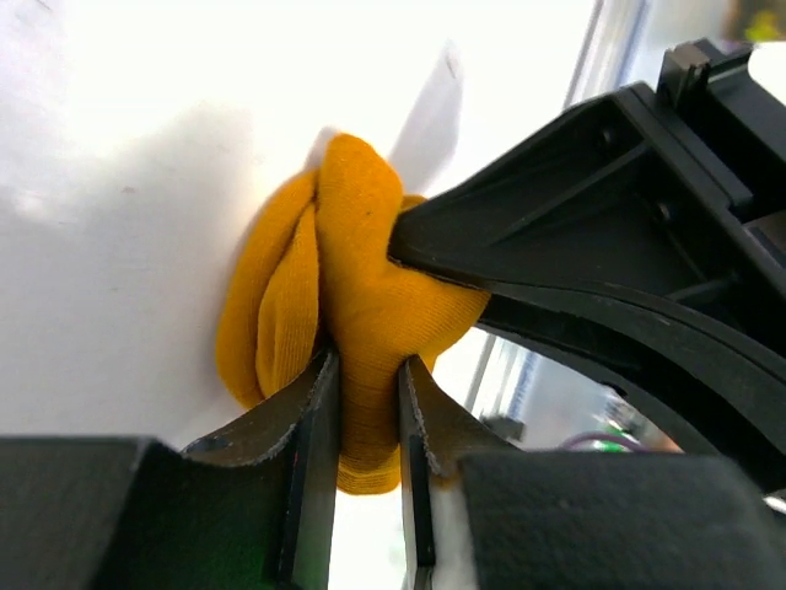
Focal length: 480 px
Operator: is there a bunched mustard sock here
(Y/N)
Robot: Y
